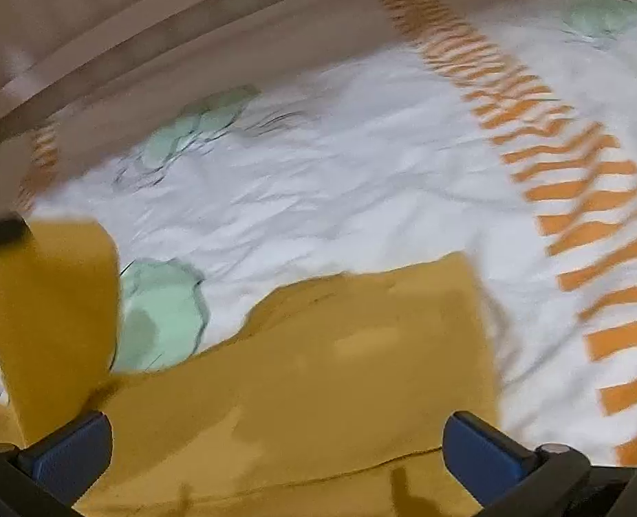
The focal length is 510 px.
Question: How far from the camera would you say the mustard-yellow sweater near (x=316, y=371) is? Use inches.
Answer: It's about 11.1 inches away.

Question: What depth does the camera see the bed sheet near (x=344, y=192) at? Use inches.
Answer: The camera is 16.7 inches from the bed sheet near (x=344, y=192).

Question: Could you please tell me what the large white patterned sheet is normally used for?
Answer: Covering a bed or mattress

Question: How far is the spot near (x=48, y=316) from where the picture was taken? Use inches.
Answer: It's about 9.1 inches away.

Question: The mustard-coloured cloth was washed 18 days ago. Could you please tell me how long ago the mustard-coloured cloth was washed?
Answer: 18 days ago

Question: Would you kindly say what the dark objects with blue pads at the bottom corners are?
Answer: Gripper fingers

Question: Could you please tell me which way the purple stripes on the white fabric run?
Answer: The stripes on the white fabric are orange, not purple, and they run in a curving band down the right side.

